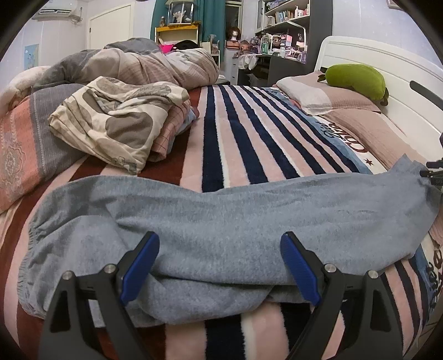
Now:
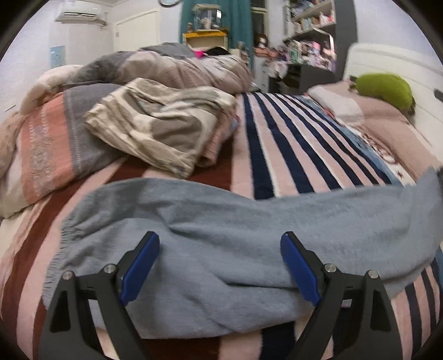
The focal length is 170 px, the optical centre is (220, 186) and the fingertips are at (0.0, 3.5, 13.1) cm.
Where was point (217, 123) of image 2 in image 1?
[169, 118]
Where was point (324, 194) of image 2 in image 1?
[277, 183]
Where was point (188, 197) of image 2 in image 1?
[132, 192]
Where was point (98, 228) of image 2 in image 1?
[57, 227]
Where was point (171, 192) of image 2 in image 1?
[116, 188]
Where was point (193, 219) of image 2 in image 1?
[137, 213]
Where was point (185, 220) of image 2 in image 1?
[129, 215]
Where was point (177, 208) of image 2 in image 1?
[121, 204]
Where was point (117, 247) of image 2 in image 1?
[72, 243]
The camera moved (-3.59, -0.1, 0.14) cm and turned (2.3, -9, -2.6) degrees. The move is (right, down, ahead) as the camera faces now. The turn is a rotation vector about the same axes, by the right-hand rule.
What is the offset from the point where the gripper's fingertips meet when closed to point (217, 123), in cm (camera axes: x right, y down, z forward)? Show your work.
Match in image 1: (169, 118)
Lens distortion: too large to triangulate
Depth by eye: about 29.8 cm
Right of the camera: about -0.4 cm
Down from the camera: about -11.5 cm
From the fingertips = (right, down, depth) - fingertips = (-0.4, -11.5, 29.8) - (0.0, 3.5, 13.1) = (-0.4, -15.0, 16.7) cm
Between the fingers? no
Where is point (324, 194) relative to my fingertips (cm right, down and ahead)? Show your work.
Match in image 1: (277, 183)
Lens distortion: too large to triangulate
Depth by eye: about 22.1 cm
Right of the camera: about 15.7 cm
Down from the camera: about 1.2 cm
From the fingertips = (right, down, depth) - fingertips = (15.7, 1.2, 22.1) - (0.0, 3.5, 13.1) = (15.7, -2.3, 9.0) cm
Between the fingers? no
